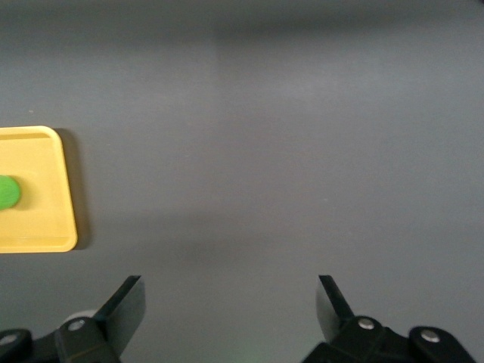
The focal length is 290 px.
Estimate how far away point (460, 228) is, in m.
0.576
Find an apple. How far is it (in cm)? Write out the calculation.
Position in the image: (7, 191)
Edges: (10, 177), (10, 207)
Apparent span = 207 - 177 = 30 px
Actual span ~ 6.4 cm
Distance = focal length * actual span / apparent span = 290 * 6.4 / 30 = 61.9 cm
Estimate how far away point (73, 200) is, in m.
0.625
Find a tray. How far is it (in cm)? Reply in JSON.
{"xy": [53, 227], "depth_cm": 63.9}
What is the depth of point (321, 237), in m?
0.600
